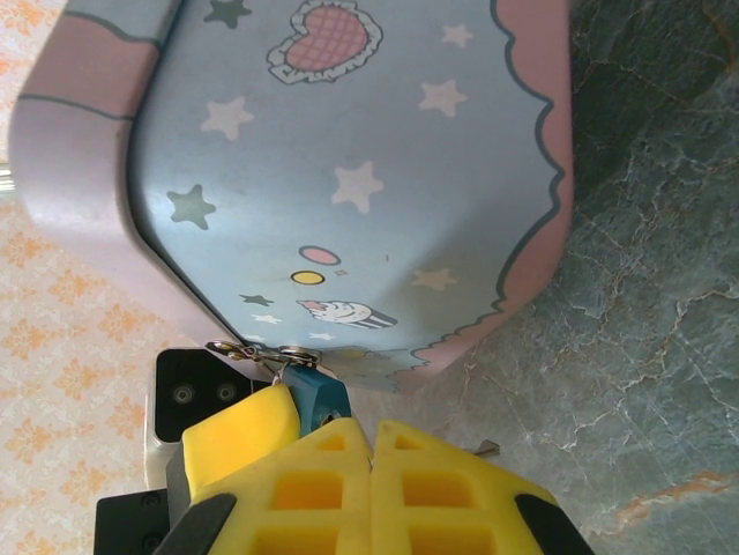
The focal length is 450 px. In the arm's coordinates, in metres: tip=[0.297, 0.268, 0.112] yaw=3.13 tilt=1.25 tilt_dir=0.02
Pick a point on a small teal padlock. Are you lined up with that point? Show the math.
Small teal padlock: pixel (319, 396)
Going straight down, the gripper lands at: (712, 352)
Error right in the picture ≈ -0.021 m
Error up in the picture ≈ -0.003 m
Picture right, in the arm's axes = (cos(yaw), sin(yaw)) = (cos(3.13), sin(3.13)) = (-1.000, 0.012)
Picture up, in the arm's axes = (-sin(yaw), cos(yaw)) = (-0.012, -1.000)
Move = error right × picture right + error up × picture up = -0.021 × (-1.000, 0.012) + (-0.003) × (-0.012, -1.000) = (0.021, 0.003) m
Goal = tip + move = (0.297, 0.268) + (0.021, 0.003) = (0.318, 0.271) m
Length of the move = √(0.021² + 0.003²) = 0.021 m
Lined up (within 0.02 m)? 0.021 ≥ 0.02, so no
